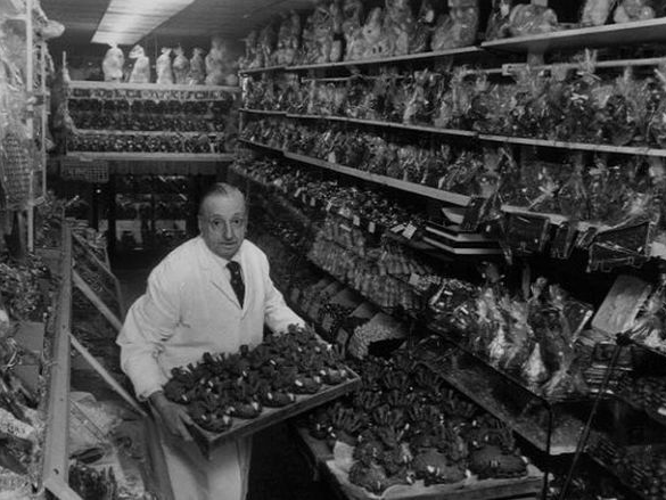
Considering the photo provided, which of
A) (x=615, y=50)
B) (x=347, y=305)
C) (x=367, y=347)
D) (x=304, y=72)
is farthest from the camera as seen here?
(x=304, y=72)

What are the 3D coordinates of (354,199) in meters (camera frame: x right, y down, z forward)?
(0.12, -0.28, 4.69)

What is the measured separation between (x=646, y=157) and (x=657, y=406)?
0.80 meters

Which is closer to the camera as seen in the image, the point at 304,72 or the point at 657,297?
the point at 657,297

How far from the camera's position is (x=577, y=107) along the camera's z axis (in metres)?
2.66

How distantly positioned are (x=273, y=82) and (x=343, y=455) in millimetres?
4590

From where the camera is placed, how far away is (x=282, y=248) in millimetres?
5791

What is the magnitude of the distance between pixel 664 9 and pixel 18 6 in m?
2.24

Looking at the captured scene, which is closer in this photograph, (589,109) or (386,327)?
(589,109)

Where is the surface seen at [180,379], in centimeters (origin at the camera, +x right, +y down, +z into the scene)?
(-45, 38, 247)

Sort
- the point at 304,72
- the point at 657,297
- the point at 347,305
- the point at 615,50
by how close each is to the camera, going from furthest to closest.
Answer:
the point at 304,72, the point at 347,305, the point at 615,50, the point at 657,297

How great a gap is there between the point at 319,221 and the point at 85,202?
1818 millimetres

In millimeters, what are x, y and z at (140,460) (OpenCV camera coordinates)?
(-606, 663, 2643)

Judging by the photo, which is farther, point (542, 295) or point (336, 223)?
point (336, 223)

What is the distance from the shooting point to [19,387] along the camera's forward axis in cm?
216

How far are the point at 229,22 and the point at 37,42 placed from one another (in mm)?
1896

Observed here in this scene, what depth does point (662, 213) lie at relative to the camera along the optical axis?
7.91ft

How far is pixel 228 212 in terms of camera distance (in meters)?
2.51

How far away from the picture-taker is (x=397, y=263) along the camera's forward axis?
13.6 ft

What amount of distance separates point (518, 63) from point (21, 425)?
236cm

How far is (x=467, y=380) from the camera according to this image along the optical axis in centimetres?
328

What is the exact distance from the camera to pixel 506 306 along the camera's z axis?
120 inches

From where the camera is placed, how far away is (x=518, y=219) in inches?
112
